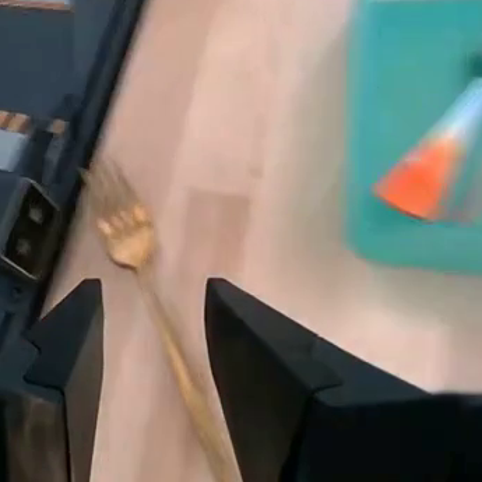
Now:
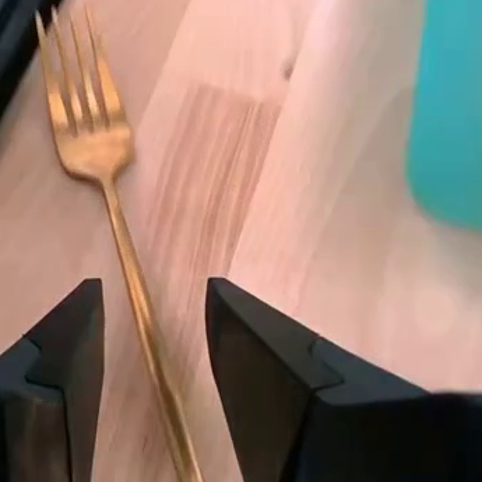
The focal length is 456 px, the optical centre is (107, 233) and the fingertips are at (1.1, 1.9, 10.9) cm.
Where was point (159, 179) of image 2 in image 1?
[176, 259]
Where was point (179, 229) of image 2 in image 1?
[191, 291]
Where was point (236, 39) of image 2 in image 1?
[215, 156]
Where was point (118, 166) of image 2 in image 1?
[147, 255]
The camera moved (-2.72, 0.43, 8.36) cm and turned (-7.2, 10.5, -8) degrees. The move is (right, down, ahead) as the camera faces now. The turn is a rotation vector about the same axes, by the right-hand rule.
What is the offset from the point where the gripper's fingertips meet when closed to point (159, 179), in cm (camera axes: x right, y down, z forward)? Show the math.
In image 1: (176, 259)
Lens distortion: small
Without the rotation = (176, 259) rotated by (7.2, -10.5, 8) degrees = (92, 205)
Parallax in x = 92 - 159 = -67 px
Pixels from centre = 92 - 107 = -15 px
Depth = (focal length · move right - pixels from centre · move ahead) / parallax = (456 · (-2.72) - (-15) · 8.36) / (-67) = (-1240.32 - (-125.4)) / (-67) = -1114.92 / (-67) = 16.6 cm
Right of the camera = (x - centre x) · depth / focal length = (159 - 107) · 16.6 / 456 = 1.9 cm
Down from the camera = (y - centre y) · depth / focal length = (179 - 233) · 16.6 / 456 = -2.0 cm
From the fingertips = (right, down, depth) - fingertips = (1.9, -2.0, 16.6) - (1.1, 1.9, 10.9) = (0.8, -3.9, 5.7) cm
Between the fingers? no
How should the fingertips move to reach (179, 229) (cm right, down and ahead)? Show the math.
In image 1: (191, 291)
Lens distortion: small
Without the rotation = (191, 291) rotated by (7.2, -10.5, 8) degrees = (102, 238)
Parallax in x = 102 - 179 = -77 px
Pixels from centre = 102 - 107 = -5 px
Depth = (focal length · move right - pixels from centre · move ahead) / parallax = (456 · (-2.72) - (-5) · 8.36) / (-77) = (-1240.32 - (-41.8)) / (-77) = -1198.52 / (-77) = 15.6 cm
Right of the camera = (x - centre x) · depth / focal length = (179 - 107) · 15.6 / 456 = 2.5 cm
Down from the camera = (y - centre y) · depth / focal length = (229 - 233) · 15.6 / 456 = -0.1 cm
From the fingertips = (right, down, depth) - fingertips = (2.5, -0.1, 15.6) - (1.1, 1.9, 10.9) = (1.4, -2.0, 4.7) cm
Between the fingers? no
